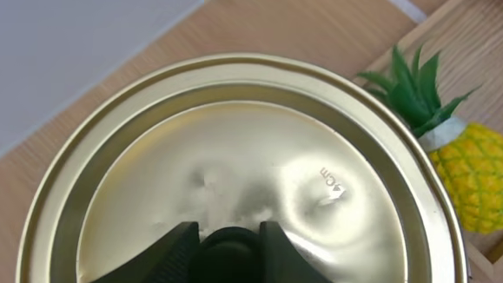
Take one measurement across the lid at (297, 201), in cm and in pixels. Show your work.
Physical size ~ 16.7 cm
Endpoints: (49, 170), (456, 221)
Apparent size = sqrt((456 - 49)**2 + (221 - 170)**2) = 410 px
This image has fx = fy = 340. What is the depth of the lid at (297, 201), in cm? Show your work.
Distance from the camera = focal length * physical size / apparent size = 340 * 16.7 / 410 = 13.8 cm
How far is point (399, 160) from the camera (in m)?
0.133
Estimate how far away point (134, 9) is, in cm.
30.3
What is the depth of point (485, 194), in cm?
18.8
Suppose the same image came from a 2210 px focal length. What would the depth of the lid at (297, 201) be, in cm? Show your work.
Distance from the camera = focal length * physical size / apparent size = 2210 * 16.7 / 410 = 90.0 cm
